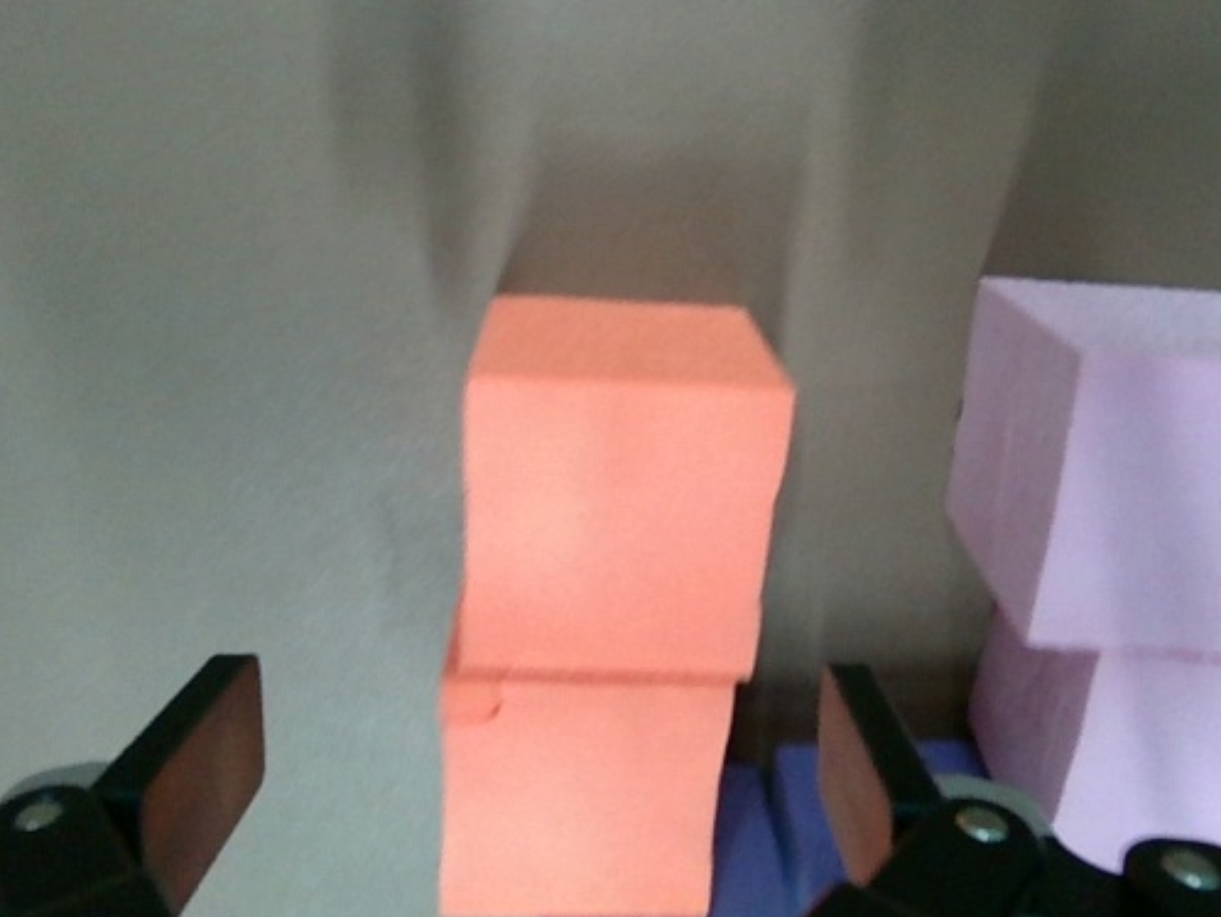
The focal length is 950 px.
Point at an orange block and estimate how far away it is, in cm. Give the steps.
Position in the image: (577, 783)
Edges: (445, 795), (714, 807)
Apparent size = sqrt((714 - 445)**2 + (807 - 795)**2) = 269 px
Actual size ~ 5.6 cm
Depth = focal length * actual size / apparent size = 950 * 5.6 / 269 = 19.8 cm
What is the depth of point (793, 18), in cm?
20.5
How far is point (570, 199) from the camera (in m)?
0.22
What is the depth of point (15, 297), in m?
0.22
